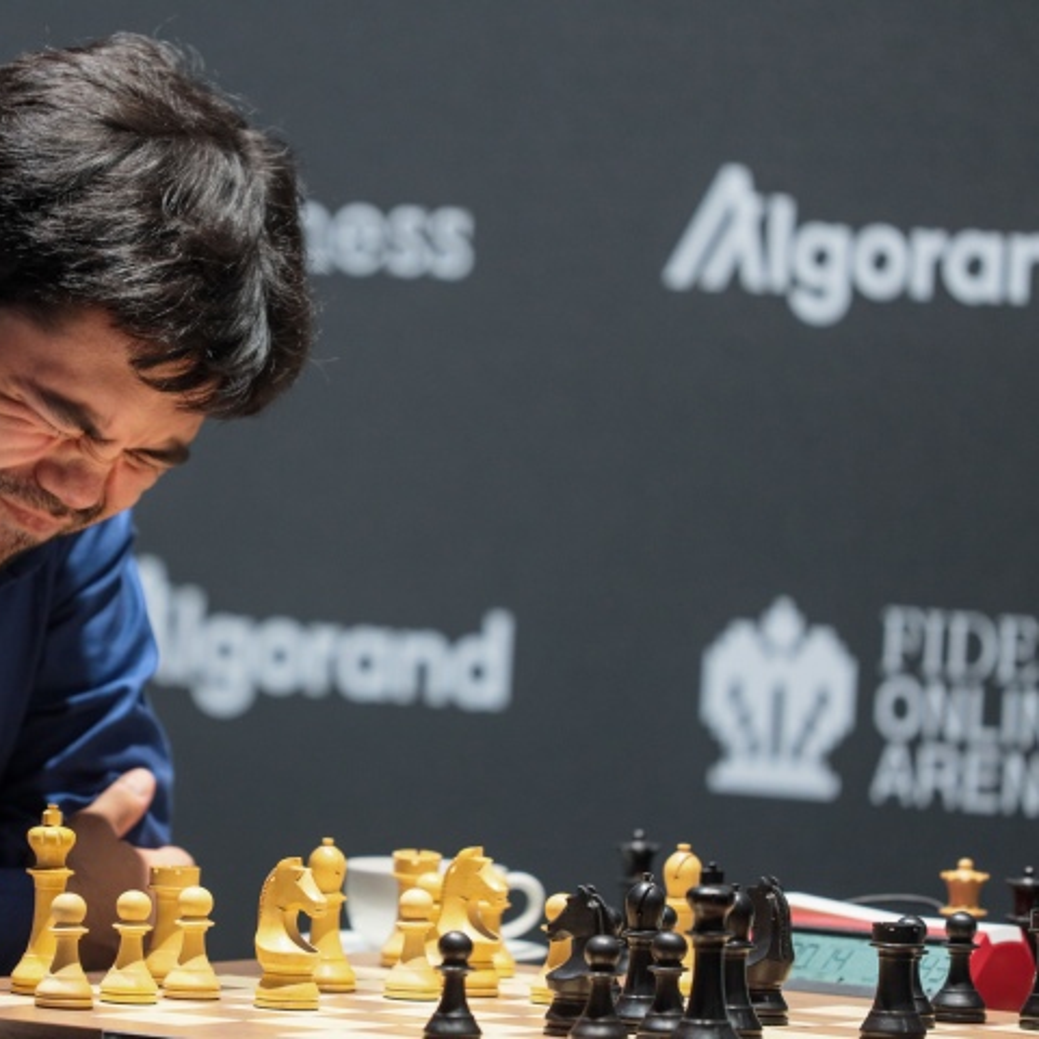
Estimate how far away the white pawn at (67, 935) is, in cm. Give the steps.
Edge pixels: (64, 892), (64, 1009)
Physical size ≈ 5.2 cm
Size in the image = 1009 - 892 = 117 px
Focal length ≈ 4990 px
Depth = focal length * physical size / size in the image = 4990 * 5.2 / 117 = 221.8 cm
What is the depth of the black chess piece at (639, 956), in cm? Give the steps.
Edge pixels: (647, 879), (633, 1031)
Physical size ≈ 6.6 cm
Size in the image = sqrt((647 - 633)^2 + (1031 - 879)^2) = 153 px
Depth = focal length * physical size / size in the image = 4990 * 6.6 / 153 = 215.3 cm
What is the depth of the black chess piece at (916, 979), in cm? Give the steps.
Edge pixels: (913, 916), (929, 1028)
Physical size ≈ 5.0 cm
Size in the image = sqrt((929 - 913)^2 + (1028 - 916)^2) = 113 px
Depth = focal length * physical size / size in the image = 4990 * 5.0 / 113 = 220.8 cm
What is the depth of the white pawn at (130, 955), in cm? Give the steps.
Edge pixels: (128, 890), (128, 1005)
Physical size ≈ 5.1 cm
Size in the image = 1005 - 890 = 115 px
Depth = focal length * physical size / size in the image = 4990 * 5.1 / 115 = 221.3 cm
